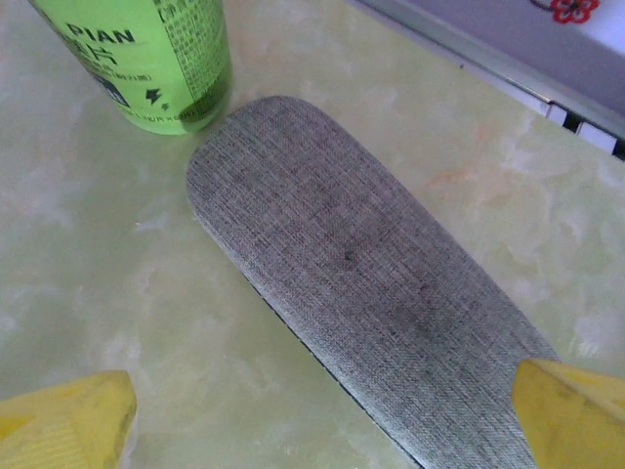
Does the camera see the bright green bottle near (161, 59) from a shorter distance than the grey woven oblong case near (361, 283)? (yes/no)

yes

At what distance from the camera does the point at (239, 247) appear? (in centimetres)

approx. 12.6 cm

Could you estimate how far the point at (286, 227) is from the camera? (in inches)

approx. 5.0 in

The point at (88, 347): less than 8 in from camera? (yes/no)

yes

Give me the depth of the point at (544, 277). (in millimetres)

approx. 164 mm

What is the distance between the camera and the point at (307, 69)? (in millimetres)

approx. 165 mm

